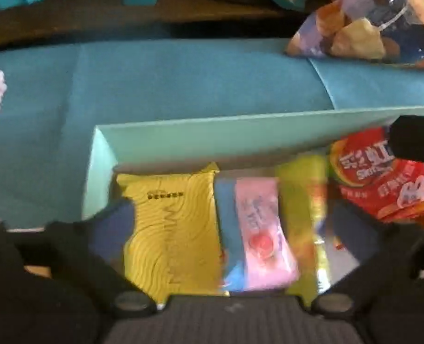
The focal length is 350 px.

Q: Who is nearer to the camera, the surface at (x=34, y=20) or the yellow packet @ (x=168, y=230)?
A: The yellow packet @ (x=168, y=230)
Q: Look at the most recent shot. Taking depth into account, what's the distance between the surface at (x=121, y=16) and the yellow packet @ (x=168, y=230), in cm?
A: Approximately 25.4 cm
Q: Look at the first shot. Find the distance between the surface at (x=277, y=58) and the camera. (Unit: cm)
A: Approximately 31.9 cm
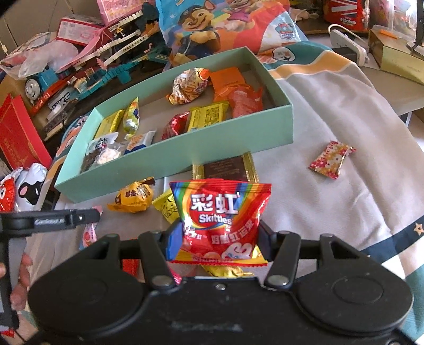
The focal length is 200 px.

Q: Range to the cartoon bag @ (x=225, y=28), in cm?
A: Approximately 37.4 cm
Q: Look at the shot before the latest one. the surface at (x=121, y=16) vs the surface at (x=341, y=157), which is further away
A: The surface at (x=121, y=16)
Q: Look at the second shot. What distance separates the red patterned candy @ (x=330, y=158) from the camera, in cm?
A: Approximately 19.2 cm
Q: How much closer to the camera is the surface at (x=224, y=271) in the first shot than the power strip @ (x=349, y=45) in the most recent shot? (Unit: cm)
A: 14.3 cm
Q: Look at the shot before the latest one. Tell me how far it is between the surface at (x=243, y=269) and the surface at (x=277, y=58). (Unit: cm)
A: Approximately 21.2 cm
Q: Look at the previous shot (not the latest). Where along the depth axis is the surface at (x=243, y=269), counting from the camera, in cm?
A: Approximately 20.0 cm
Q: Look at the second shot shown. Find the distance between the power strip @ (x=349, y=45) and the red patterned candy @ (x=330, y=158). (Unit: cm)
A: Approximately 41.4 cm
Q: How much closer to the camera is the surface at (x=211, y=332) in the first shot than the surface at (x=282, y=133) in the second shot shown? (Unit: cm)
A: 16.1 cm
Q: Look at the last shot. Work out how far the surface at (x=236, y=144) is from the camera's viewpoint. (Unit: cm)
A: Approximately 22.6 cm
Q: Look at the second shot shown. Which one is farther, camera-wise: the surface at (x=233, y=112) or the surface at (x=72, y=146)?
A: The surface at (x=72, y=146)
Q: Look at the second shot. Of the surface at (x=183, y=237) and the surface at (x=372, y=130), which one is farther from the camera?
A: The surface at (x=372, y=130)
